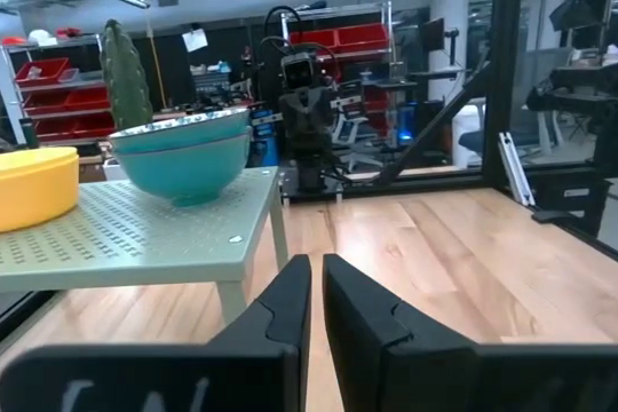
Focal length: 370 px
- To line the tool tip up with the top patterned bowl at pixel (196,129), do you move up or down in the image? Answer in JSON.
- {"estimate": "up"}
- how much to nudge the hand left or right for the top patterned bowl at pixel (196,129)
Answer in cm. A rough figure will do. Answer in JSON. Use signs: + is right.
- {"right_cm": -7}
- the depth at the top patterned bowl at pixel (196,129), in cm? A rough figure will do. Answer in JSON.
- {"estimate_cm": 26}
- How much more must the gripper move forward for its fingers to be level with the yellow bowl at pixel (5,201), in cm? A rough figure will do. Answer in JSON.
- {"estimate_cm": 17}
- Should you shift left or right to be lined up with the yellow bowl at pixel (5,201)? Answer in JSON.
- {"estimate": "left"}
